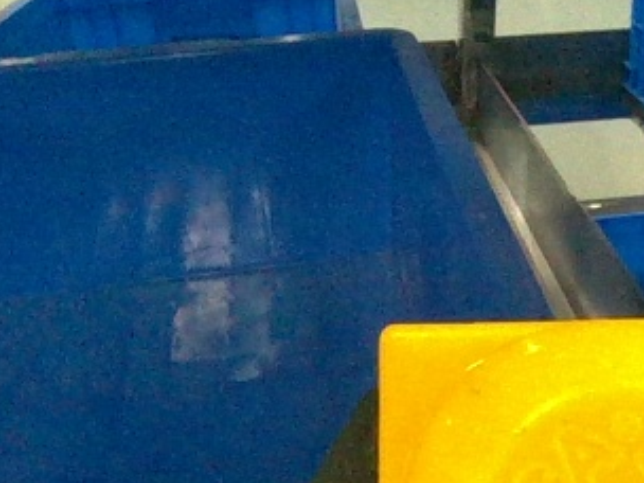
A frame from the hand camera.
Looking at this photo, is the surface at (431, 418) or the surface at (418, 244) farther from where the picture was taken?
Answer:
surface at (418, 244)
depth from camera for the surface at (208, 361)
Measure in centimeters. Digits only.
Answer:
55.8
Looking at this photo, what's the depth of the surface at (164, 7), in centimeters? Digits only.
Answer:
97.1
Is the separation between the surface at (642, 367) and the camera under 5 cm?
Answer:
no
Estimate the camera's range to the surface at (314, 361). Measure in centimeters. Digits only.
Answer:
54.7
